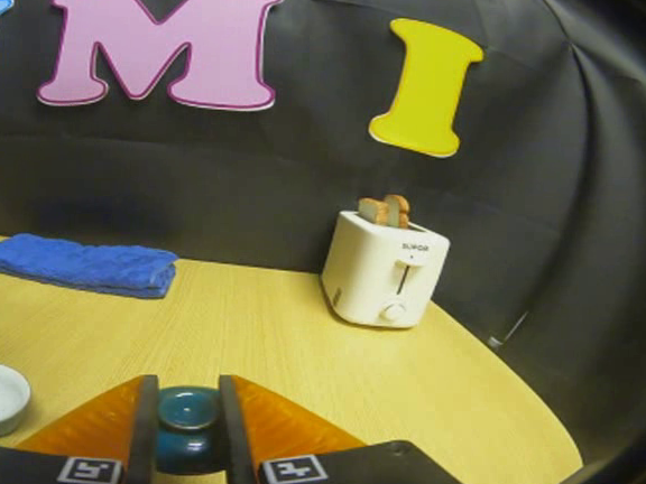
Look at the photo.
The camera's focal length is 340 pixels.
Need to know the nearer one: the spot at pixel 341,389 or the spot at pixel 86,418. Answer in JSON. Answer: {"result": "spot at pixel 86,418"}
How far off is the spot at pixel 321,211 from whoever took this picture in mm? Answer in JSON. Answer: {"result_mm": 593}
Which of the spot at pixel 443,379 and the spot at pixel 301,154 is at the front, depth-wise? Answer in JSON. Answer: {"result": "spot at pixel 443,379"}
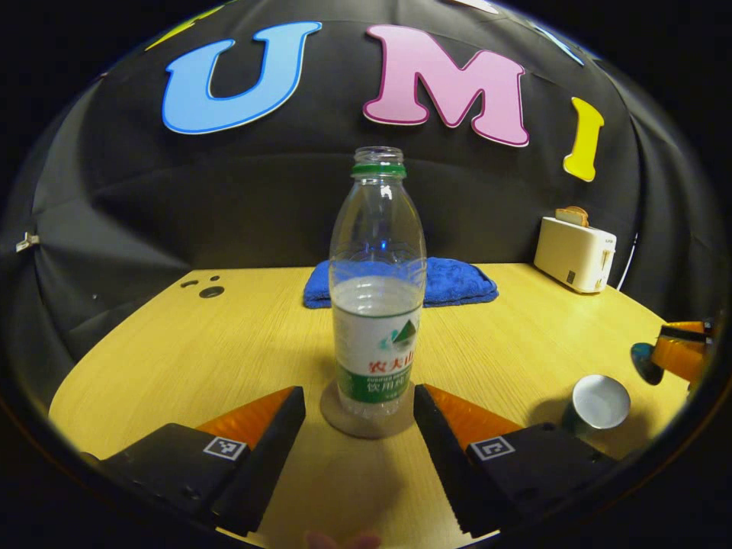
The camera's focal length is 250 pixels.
Need to know the nearer one: the spot at pixel 538,392 or the spot at pixel 349,359. Answer in JSON. Answer: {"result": "spot at pixel 349,359"}
How far off is the spot at pixel 444,435 from whoever took this picture in mm? Answer in JSON. Answer: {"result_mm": 84}
Which of the spot at pixel 221,231 and the spot at pixel 359,141 is at the front, depth-wise? Answer in JSON. Answer: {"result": "spot at pixel 359,141"}
